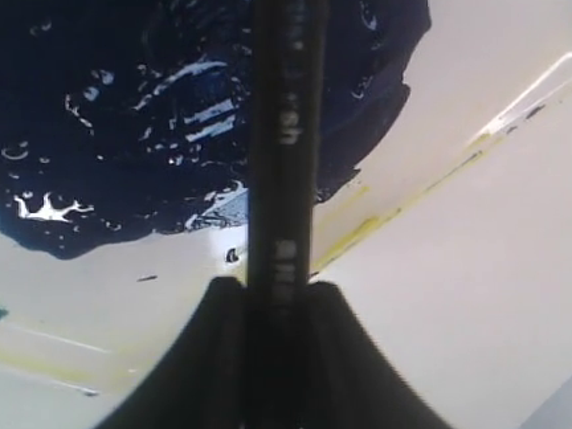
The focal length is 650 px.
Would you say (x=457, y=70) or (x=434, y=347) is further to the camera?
(x=434, y=347)

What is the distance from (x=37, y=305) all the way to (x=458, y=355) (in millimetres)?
256

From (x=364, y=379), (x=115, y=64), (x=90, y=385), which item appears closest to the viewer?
(x=364, y=379)

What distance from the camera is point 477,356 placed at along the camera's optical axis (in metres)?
0.406

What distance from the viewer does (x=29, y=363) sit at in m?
0.253

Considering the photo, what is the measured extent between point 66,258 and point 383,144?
4.61 inches

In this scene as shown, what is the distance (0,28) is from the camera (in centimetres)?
15.6

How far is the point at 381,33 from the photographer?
19.8 cm

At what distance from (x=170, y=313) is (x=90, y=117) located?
0.104 metres

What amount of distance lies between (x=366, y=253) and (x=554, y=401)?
0.417 meters

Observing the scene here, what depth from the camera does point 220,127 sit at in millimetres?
202

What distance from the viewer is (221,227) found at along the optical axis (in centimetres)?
23.6

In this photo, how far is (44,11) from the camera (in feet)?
0.513

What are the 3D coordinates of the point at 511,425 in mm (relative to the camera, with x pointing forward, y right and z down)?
(527, 178, 166)

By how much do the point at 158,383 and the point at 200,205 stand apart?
0.141 m

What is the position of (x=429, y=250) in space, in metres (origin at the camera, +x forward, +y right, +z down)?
(0.300, 0.066, 0.017)

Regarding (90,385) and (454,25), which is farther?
(90,385)

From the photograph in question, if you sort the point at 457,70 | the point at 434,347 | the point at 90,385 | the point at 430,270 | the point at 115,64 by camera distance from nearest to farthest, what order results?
the point at 115,64 → the point at 457,70 → the point at 90,385 → the point at 430,270 → the point at 434,347

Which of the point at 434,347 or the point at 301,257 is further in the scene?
the point at 434,347

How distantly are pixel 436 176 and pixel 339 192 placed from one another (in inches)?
1.68

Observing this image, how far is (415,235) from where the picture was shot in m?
0.286

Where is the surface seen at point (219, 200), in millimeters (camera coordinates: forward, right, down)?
(225, -23, -5)

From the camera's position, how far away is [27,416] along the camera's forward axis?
10.95 inches
